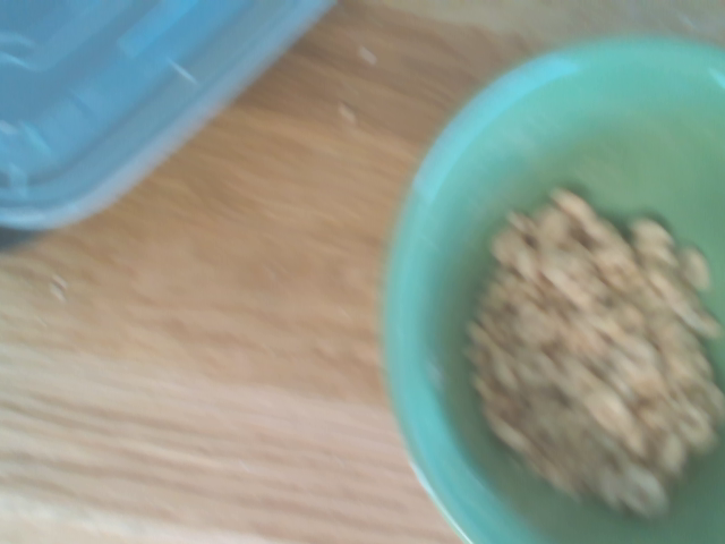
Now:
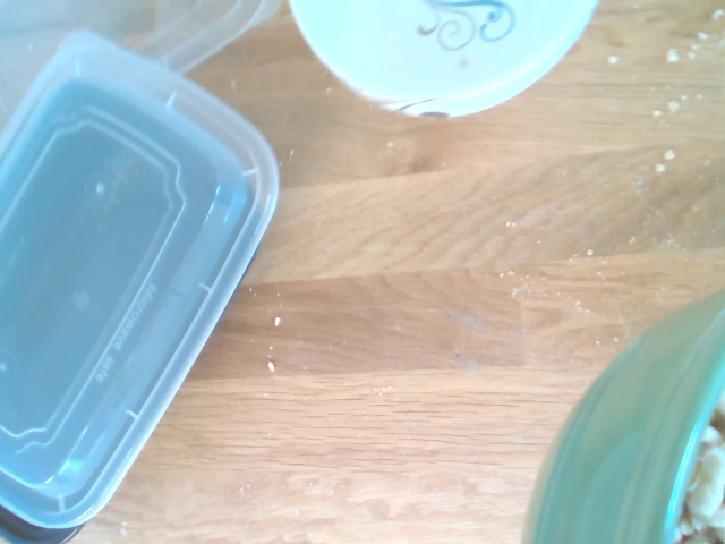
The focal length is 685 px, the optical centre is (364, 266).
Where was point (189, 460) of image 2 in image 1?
[195, 213]
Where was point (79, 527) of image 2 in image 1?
[39, 232]
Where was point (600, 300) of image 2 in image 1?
out of view
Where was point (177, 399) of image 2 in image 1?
[195, 125]
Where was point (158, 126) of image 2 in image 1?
out of view
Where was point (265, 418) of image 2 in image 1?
[325, 182]
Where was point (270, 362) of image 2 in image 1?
[349, 109]
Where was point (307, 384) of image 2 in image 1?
[396, 152]
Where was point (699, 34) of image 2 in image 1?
out of view
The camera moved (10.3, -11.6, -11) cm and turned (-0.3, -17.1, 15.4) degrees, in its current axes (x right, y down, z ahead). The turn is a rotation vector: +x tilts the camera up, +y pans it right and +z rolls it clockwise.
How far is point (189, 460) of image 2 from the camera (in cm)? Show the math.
In image 1: (195, 213)
Lens distortion: small
Without the rotation = (195, 213) rotated by (0.3, 17.1, -15.4) degrees = (392, 229)
Parallax in y = 229 - 460 = -231 px
Pixels from centre = 229 - 266 = -37 px
Depth = (focal length * move down - pixels from centre * move ahead) / parallax = (685 * (-11.6) - (-37) * (-11)) / (-231) = (-7946 - 407) / (-231) = -8353 / (-231) = 36.2 cm
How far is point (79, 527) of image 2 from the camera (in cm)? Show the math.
In image 1: (39, 232)
Lens distortion: small
Without the rotation = (39, 232) rotated by (0.3, 17.1, -15.4) degrees = (264, 286)
Parallax in y = 286 - 527 = -241 px
Pixels from centre = 286 - 266 = 20 px
Depth = (focal length * move down - pixels from centre * move ahead) / parallax = (685 * (-11.6) - 20 * (-11)) / (-241) = (-7946 - (-220)) / (-241) = -7726 / (-241) = 32.1 cm
